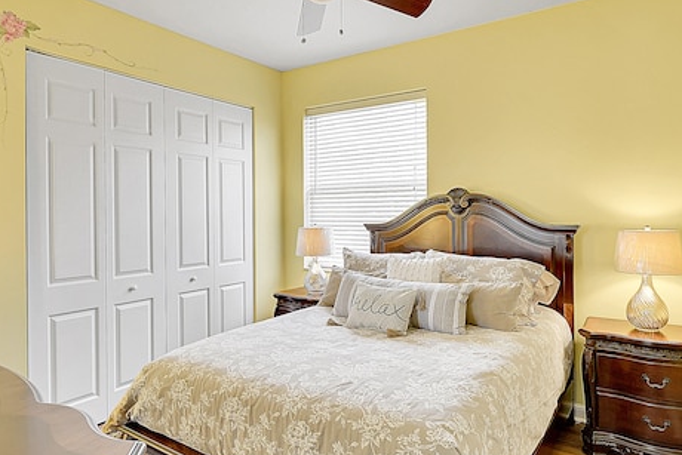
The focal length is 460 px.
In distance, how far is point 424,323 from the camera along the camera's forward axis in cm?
254

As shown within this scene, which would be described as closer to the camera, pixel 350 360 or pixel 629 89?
pixel 350 360

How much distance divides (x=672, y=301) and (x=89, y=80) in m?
3.98

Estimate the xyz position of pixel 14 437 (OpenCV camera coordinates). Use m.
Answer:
(-0.63, 0.41, 0.94)

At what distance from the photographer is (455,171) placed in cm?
356

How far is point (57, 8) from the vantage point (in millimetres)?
2961

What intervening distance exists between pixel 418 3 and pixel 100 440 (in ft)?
7.00

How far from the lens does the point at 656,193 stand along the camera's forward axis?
2.76m

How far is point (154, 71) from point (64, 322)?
1864 millimetres

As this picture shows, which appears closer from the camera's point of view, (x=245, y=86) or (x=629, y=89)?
(x=629, y=89)

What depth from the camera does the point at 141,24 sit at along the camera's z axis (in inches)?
134

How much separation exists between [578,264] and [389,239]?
1419 millimetres

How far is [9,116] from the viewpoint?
277 cm

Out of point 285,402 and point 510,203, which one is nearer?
point 285,402

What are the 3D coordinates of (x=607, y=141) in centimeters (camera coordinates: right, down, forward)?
(174, -56, 292)

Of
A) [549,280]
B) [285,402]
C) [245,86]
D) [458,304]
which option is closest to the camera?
[285,402]

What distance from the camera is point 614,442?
2507 millimetres

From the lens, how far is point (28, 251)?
113 inches

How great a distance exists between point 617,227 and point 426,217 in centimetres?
132

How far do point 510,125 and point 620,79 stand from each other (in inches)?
28.9

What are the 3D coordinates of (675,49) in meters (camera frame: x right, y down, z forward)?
(2.04, -1.08, 2.68)

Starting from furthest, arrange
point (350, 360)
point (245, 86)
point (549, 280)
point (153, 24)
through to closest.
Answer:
point (245, 86) > point (153, 24) > point (549, 280) > point (350, 360)

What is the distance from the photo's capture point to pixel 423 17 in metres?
3.25
